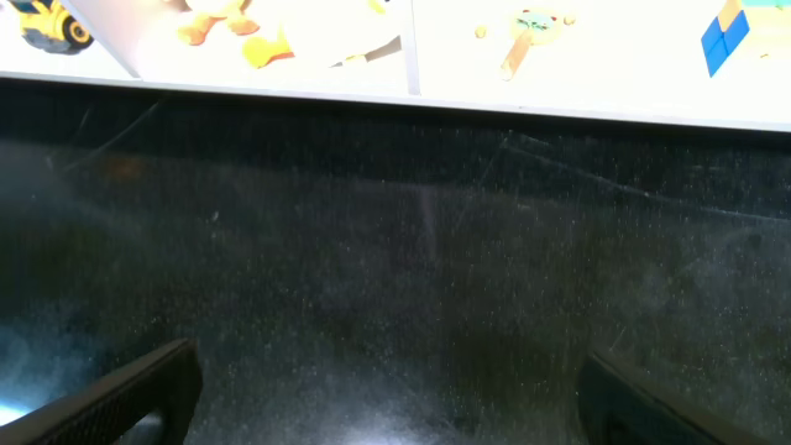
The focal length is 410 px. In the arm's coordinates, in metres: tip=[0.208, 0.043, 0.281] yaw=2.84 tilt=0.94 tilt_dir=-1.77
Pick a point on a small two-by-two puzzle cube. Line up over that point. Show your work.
Small two-by-two puzzle cube: pixel (750, 25)
Going straight down, the gripper lands at: (438, 397)
Gap right in the image: about 0.246 m
Gap up in the image: about 0.259 m
Image right, in the arm's axes = (cos(yaw), sin(yaw)) = (cos(2.84), sin(2.84)) = (-0.955, 0.297)
Image up, in the arm's axes = (-sin(yaw), cos(yaw)) = (-0.297, -0.955)
Move = gap right * image right + gap up * image up = 0.246 * (-0.955, 0.297) + 0.259 * (-0.297, -0.955) = (-0.312, -0.174) m
New position = tip + move = (0.208, 0.043) + (-0.312, -0.174) = (-0.104, -0.131) m
Distance to move = sqrt((-0.312)^2 + (-0.174)^2) = 0.357 m
Lined up to begin with (within 0.02 m)? 0.357 >= 0.02, so no
